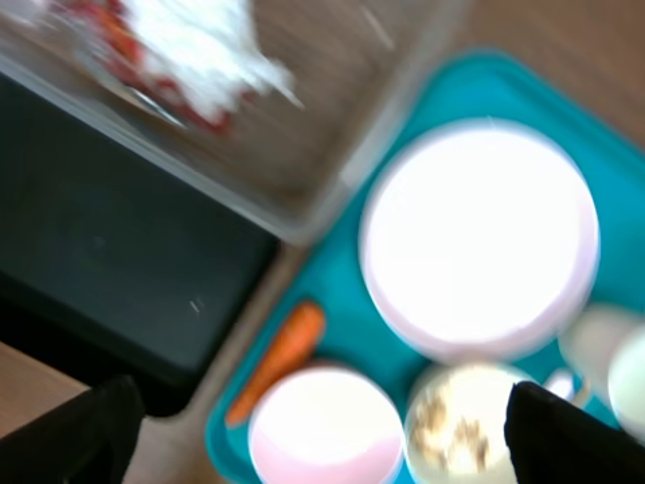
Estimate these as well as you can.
Find the distance between the spot at pixel [323, 102] and the camera. Round it.
34 cm
distance camera the spot at pixel [172, 235]
Round it.
35 cm
Can you tell how far the spot at pixel [360, 321] is from the camera? Round it.
37 cm
What's the z-distance of the spot at pixel [434, 67] from the camera? Round it.
34 cm
what is distance of the spot at pixel [366, 54] to the camera
Round it.
33 cm
The spot at pixel [589, 268] — depth? Round it.
34 cm
Looking at this photo, what's the depth of the spot at pixel [591, 233]? Round it.
34 cm
